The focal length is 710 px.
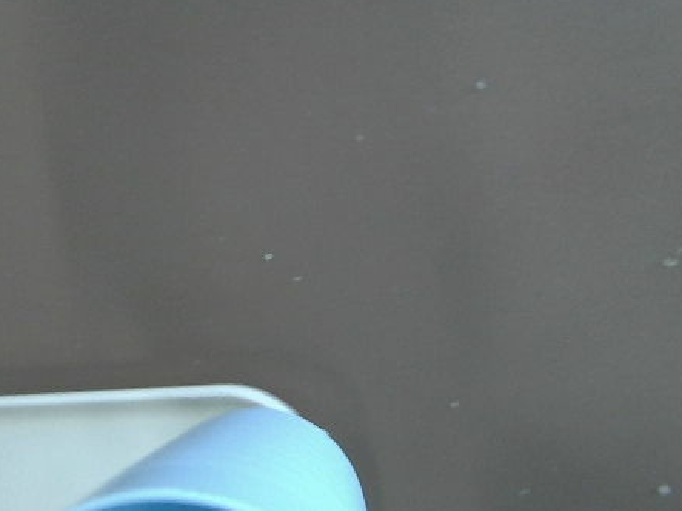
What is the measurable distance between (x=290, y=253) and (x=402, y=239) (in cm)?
4.1

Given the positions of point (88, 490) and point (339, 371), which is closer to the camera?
point (339, 371)

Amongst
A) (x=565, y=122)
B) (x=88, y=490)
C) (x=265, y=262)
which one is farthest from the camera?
(x=88, y=490)

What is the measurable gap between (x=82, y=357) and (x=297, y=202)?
10.5 cm

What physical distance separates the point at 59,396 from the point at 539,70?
0.697 feet

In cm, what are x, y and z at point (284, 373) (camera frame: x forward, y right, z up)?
(26.2, -2.1, -4.3)

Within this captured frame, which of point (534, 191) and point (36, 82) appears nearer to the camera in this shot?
point (534, 191)

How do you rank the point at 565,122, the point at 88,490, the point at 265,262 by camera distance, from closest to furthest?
1. the point at 565,122
2. the point at 265,262
3. the point at 88,490

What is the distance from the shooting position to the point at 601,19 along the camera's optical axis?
0.755ft

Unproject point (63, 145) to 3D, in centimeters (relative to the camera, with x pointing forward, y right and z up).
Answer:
(26.4, -10.5, 4.2)

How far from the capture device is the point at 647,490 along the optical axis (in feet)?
0.81

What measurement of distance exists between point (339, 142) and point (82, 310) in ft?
0.39

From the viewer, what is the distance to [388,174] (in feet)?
0.81

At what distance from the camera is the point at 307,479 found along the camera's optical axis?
0.17 metres

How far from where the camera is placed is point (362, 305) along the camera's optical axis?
0.835 feet

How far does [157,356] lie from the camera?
269 millimetres

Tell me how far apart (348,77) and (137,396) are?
141mm

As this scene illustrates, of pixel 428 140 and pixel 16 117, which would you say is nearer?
pixel 428 140

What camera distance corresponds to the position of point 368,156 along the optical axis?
24.7 centimetres

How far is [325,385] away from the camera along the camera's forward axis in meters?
0.26

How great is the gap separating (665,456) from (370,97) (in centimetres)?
15.6

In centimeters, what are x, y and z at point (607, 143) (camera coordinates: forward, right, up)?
(23.5, 8.7, 3.7)

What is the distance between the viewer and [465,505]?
258mm
